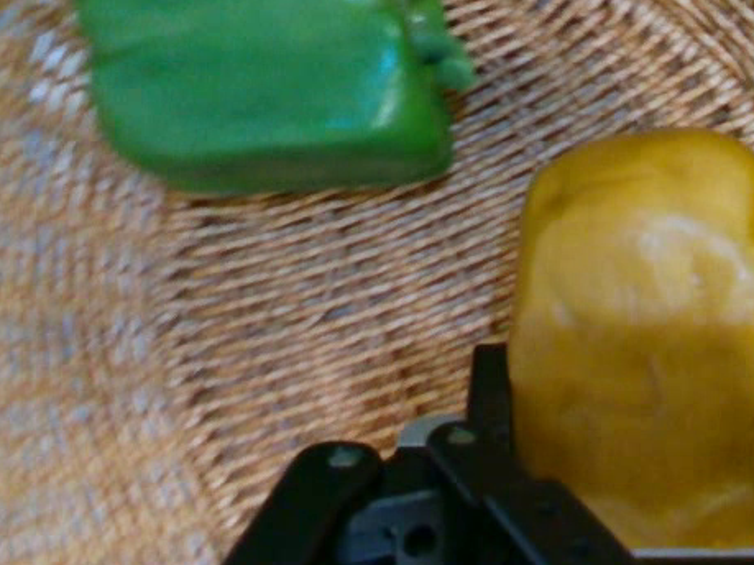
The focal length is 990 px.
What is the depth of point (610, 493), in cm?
16.5
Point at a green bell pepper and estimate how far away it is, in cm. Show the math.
Location: (268, 30)
Edge pixels: (87, 44), (444, 22)
Size in the image = √((444 - 87)² + (44 - 22)²) = 358 px
Real size ≈ 7.9 cm
Depth = focal length · real size / size in the image = 990 · 7.9 / 358 = 21.8 cm
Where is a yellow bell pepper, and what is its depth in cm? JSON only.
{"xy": [654, 288], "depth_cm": 15.4}
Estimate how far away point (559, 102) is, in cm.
25.1
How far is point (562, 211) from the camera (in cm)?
16.2
